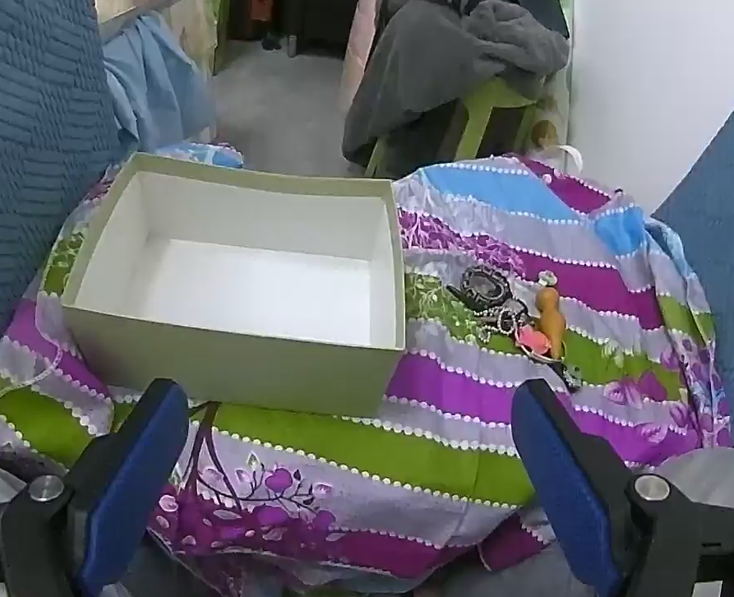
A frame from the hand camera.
more distant of the spot at (459, 467) / the spot at (286, 61) = the spot at (286, 61)
Euclidean distance the spot at (433, 388) to the spot at (459, 467) = 75 millimetres
the spot at (198, 104) vs the spot at (433, 388) depth delta = 319 millimetres
the spot at (365, 339) z distance from camera = 465 millimetres
the spot at (458, 43) depth value = 830 millimetres
